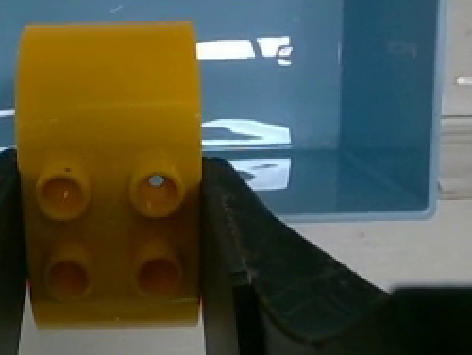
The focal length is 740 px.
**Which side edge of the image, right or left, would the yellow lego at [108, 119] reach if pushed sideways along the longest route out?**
Right.

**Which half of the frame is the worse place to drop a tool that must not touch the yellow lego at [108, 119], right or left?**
Left.

